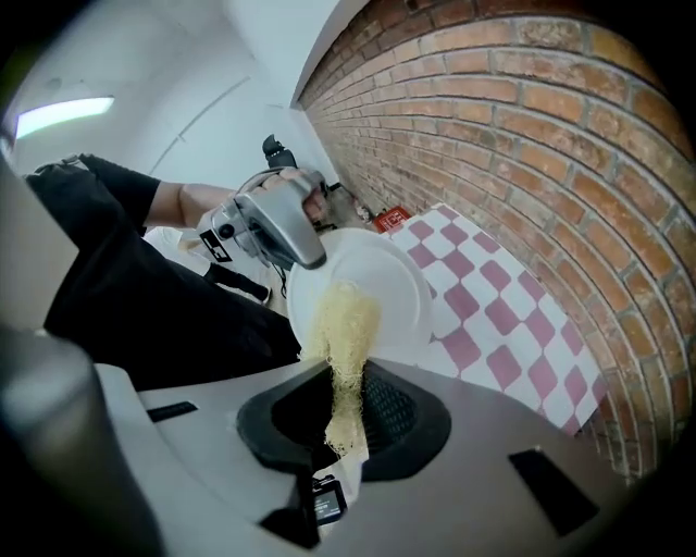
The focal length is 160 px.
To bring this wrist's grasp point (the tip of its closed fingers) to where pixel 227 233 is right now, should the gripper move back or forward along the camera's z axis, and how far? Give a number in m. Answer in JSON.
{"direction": "forward", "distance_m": 0.054}

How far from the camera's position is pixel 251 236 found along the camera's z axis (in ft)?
0.59

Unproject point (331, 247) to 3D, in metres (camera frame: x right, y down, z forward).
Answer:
(-0.014, -0.025, 0.145)

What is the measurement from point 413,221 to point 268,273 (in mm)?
2018

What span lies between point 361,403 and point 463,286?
40.9 centimetres

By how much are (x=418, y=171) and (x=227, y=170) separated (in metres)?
2.66

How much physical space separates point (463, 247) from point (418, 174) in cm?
38.1

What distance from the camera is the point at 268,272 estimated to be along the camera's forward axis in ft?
6.88

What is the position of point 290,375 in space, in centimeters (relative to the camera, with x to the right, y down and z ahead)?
(-2.8, 5.1, 7.4)

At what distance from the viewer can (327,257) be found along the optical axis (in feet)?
0.46

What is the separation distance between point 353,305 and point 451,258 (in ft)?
1.47

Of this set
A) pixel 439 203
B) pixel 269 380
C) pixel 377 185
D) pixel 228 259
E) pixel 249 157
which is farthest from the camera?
pixel 249 157

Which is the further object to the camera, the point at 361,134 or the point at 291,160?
the point at 291,160

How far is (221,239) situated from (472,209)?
62.5 centimetres

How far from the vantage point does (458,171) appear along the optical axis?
389 millimetres

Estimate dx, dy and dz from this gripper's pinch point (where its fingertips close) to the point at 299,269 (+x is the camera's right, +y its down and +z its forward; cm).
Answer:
(-3.1, -5.8, 2.5)

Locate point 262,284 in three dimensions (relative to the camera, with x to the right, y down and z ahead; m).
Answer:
(-1.097, 0.114, 2.014)

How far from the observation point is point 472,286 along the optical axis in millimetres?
361

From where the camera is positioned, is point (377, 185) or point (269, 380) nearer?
point (269, 380)

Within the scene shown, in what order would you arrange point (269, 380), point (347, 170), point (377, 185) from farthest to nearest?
point (347, 170) > point (377, 185) > point (269, 380)

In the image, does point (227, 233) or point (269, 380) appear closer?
point (269, 380)

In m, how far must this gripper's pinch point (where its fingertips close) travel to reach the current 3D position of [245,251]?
0.18

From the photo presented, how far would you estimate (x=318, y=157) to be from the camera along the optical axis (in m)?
2.18

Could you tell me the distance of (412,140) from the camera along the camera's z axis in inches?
19.05

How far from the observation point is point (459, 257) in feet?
1.36

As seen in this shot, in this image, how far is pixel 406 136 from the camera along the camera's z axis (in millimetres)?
497

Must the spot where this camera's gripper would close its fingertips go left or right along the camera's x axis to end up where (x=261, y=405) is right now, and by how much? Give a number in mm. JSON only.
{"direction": "left", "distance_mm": 25}
